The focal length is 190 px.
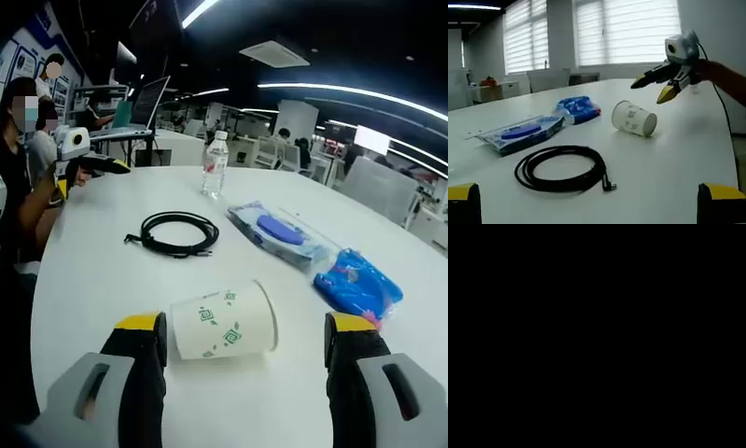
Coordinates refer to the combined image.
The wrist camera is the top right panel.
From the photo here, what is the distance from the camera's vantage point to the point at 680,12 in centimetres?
199.0

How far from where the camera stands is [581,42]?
294.5cm

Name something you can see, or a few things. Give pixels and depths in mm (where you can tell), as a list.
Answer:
- flat blue-and-white packet [521, 133]: 396 mm
- blue pack [577, 108]: 549 mm
- black cable coil [561, 168]

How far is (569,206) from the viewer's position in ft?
0.662

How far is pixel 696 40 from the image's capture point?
1.249 feet

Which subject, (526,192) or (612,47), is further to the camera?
(612,47)

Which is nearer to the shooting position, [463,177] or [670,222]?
[670,222]

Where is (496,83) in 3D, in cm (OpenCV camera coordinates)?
(-183.6, -49.2, 310.2)

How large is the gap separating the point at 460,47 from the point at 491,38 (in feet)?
3.934

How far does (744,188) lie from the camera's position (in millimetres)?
1127

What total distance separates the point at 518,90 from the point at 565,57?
1.125 m

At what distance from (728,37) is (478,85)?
161.18 inches

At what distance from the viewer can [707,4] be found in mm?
1765

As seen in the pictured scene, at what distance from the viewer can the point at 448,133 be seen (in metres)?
0.464

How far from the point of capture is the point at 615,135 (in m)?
0.420

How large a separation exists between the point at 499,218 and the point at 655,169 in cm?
22.3

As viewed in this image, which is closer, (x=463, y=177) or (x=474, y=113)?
(x=463, y=177)

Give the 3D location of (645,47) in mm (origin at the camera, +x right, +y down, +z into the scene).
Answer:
(655, -854, 2394)
